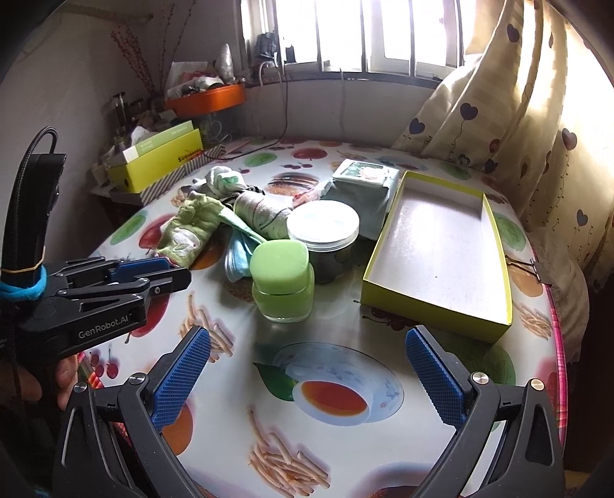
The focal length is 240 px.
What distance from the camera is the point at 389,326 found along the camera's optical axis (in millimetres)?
201

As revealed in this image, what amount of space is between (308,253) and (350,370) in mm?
103

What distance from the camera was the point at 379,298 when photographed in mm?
204

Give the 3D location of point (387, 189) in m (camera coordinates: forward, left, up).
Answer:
(0.260, -0.095, 0.085)

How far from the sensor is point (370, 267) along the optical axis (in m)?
0.218

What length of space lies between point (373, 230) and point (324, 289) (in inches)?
3.35

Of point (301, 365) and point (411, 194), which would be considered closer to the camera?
point (301, 365)

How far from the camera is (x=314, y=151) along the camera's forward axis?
1.853 ft

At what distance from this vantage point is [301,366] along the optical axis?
18.1 cm

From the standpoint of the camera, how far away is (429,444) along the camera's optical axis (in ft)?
0.383

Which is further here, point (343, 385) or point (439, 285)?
point (439, 285)

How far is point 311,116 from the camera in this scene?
0.650m

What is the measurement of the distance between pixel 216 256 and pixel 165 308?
9.5cm

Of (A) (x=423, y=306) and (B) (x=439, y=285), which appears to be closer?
(A) (x=423, y=306)

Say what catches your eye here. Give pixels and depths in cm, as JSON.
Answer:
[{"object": "shallow yellow cardboard box", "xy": [441, 248], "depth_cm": 26.6}]

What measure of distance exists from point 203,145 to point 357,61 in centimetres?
55.4

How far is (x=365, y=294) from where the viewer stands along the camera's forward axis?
210 millimetres

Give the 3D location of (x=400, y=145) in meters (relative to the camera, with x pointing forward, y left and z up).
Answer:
(0.568, -0.261, 0.321)
